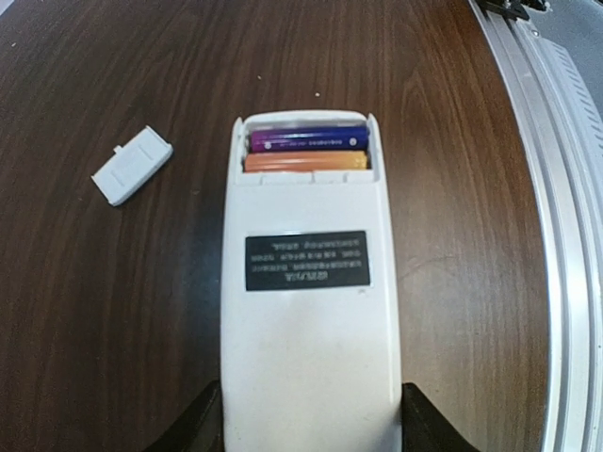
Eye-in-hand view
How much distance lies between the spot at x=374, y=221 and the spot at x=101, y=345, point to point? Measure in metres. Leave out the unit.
0.151

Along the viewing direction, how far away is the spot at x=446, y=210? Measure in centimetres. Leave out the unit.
17.0

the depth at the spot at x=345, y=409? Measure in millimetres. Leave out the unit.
79

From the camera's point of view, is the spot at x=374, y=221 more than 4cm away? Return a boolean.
true

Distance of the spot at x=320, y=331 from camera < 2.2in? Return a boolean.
false

